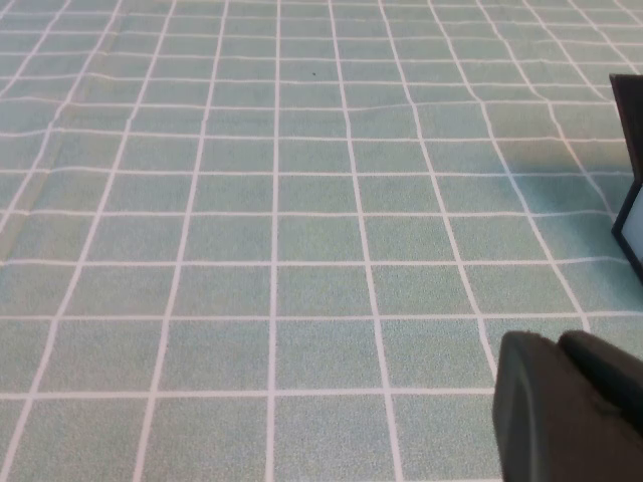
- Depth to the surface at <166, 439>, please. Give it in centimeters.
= 23.2
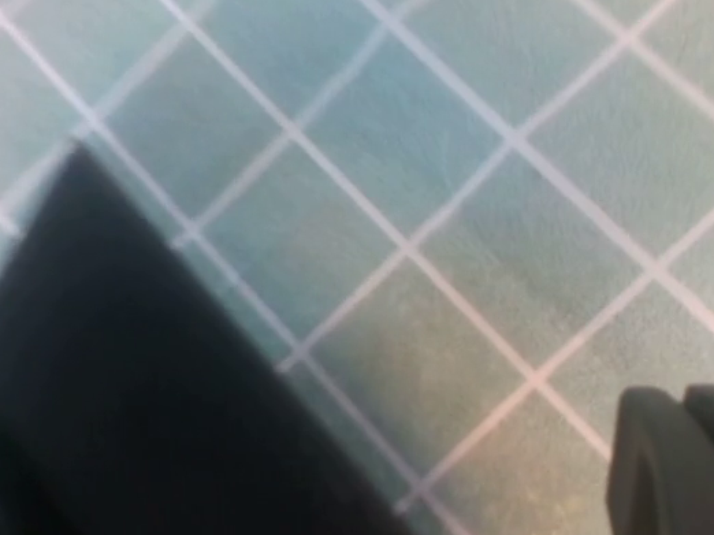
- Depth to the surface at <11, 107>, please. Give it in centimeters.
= 27.2
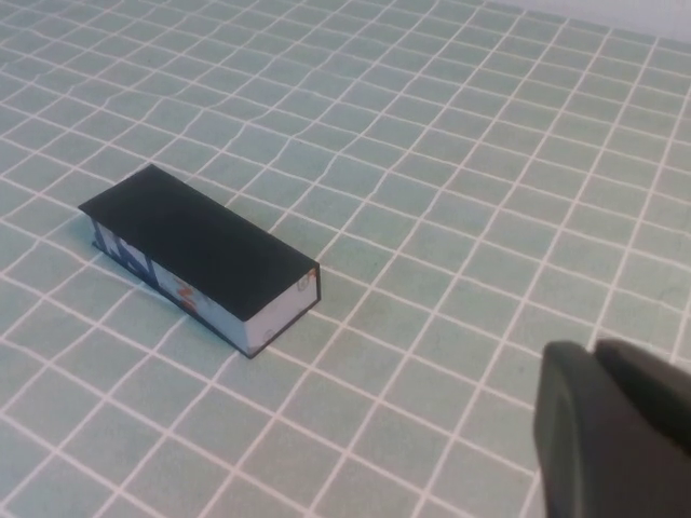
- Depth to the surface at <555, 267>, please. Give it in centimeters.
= 50.6
